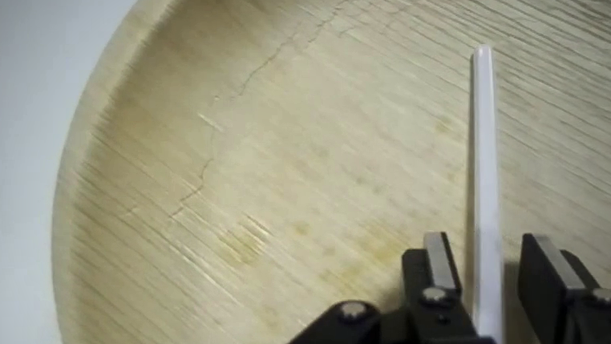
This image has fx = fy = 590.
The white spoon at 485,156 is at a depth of 18.3 cm.
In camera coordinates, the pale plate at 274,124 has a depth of 20.2 cm.
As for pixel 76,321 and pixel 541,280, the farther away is pixel 76,321.
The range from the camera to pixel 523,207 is 18.1 cm.
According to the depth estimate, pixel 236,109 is 20.3 cm from the camera.
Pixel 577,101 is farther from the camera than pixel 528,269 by 2.7 cm.
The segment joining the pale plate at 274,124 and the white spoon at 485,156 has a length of 7.1 cm.
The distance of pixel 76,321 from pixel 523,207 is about 14.4 cm.
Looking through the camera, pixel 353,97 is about 19.8 cm away.
